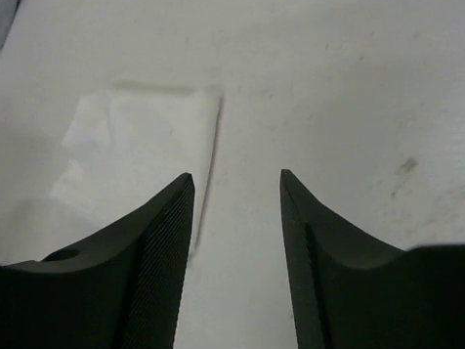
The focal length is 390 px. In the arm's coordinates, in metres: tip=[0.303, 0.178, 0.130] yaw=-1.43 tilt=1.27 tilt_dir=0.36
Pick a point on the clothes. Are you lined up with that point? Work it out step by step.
Clothes: pixel (141, 138)
Where the gripper would land if lowered vertically: (344, 208)
Gap right in the picture ≈ -0.183 m
Gap up in the picture ≈ 0.078 m
Picture right, in the arm's axes = (cos(yaw), sin(yaw)) = (cos(-1.43), sin(-1.43)) = (0.140, -0.990)
Picture up, in the arm's axes = (-sin(yaw), cos(yaw)) = (0.990, 0.140)
Move = gap right × picture right + gap up × picture up = -0.183 × (0.140, -0.990) + 0.078 × (0.990, 0.140) = (0.052, 0.192) m
Target = tip + move = (0.303, 0.178) + (0.052, 0.192) = (0.355, 0.370) m
Distance to move = √(0.052² + 0.192²) = 0.199 m
Lined up (within 0.02 m)? 0.199 ≥ 0.02, so no
